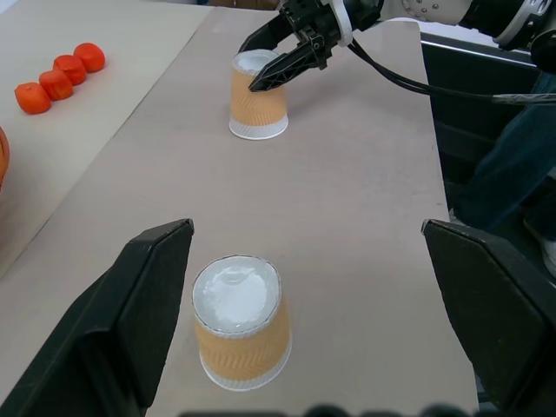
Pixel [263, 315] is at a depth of 0.186 m.
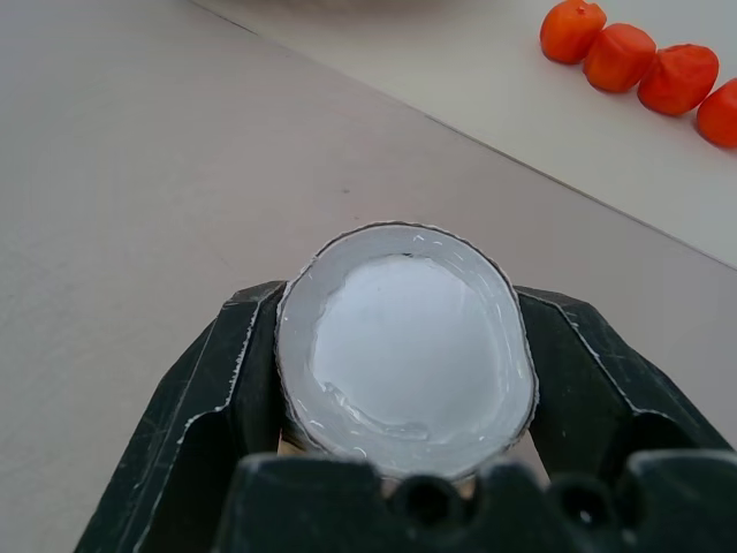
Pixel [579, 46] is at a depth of 0.304 m.
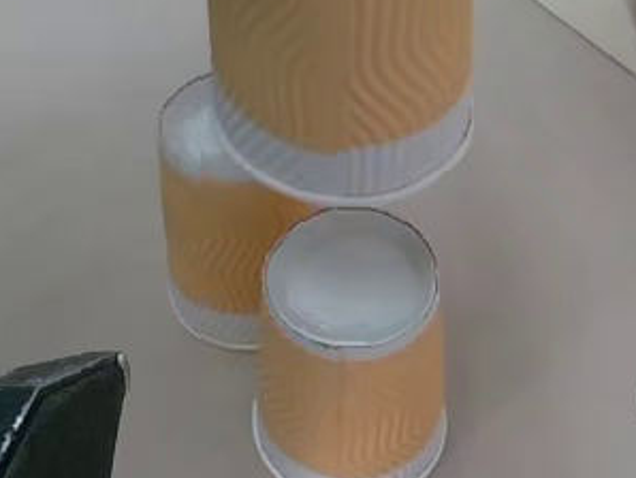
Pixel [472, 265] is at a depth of 0.350 m.
